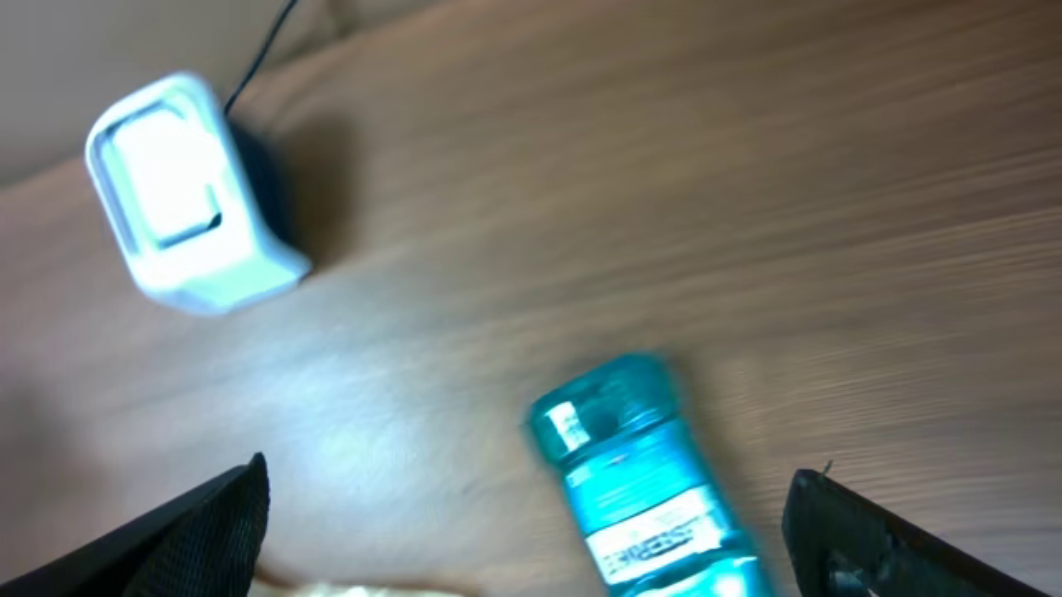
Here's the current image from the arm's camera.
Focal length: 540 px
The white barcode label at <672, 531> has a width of 2.5 centimeters.
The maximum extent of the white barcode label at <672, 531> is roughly 5.9 centimeters.
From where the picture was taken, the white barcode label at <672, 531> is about 24.8 centimeters away.
